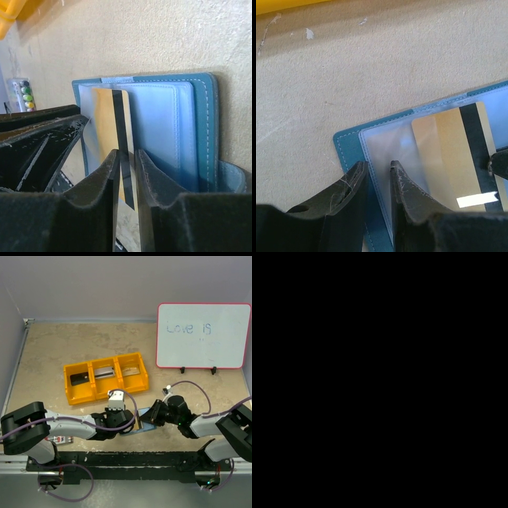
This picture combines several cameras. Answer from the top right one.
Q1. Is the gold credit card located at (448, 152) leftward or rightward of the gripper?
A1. The answer is right.

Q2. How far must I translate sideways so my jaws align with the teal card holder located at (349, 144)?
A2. Something like 2.0 centimeters left.

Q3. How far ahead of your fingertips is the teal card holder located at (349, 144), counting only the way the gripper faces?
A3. Something like 1.3 centimeters.

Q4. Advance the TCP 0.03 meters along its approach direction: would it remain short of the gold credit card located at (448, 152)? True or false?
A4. false

